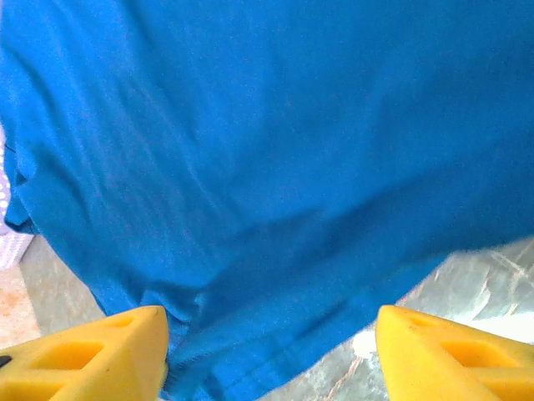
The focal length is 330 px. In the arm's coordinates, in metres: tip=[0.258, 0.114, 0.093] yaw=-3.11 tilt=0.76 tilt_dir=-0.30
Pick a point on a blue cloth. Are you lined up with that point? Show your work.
Blue cloth: at (259, 169)
Going straight down, the gripper lands at: (382, 247)
Offset right in the image ≈ -0.072 m
Offset up in the image ≈ 0.029 m
Image right, in the arm's axes = (cos(yaw), sin(yaw)) = (cos(-3.11), sin(-3.11)) = (-1.000, -0.032)
Image up, in the arm's axes = (-sin(yaw), cos(yaw)) = (0.032, -1.000)
Move = offset right * image right + offset up * image up = -0.072 * (-1.000, -0.032) + 0.029 * (0.032, -1.000) = (0.073, -0.027) m
Goal = tip + move = (0.258, 0.114) + (0.073, -0.027) = (0.331, 0.087) m
Distance to move = sqrt(0.073^2 + (-0.027)^2) = 0.078 m
Lined up (within 0.02 m)? 0.078 >= 0.02, so no
